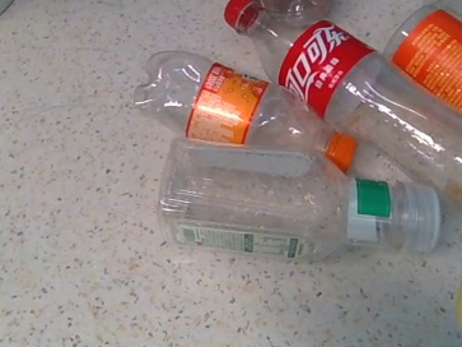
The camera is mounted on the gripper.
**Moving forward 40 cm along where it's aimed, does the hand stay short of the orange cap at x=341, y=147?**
no

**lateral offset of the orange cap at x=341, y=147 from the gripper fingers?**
right 8.9 cm

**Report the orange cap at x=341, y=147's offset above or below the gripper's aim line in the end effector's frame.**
down 10.1 cm

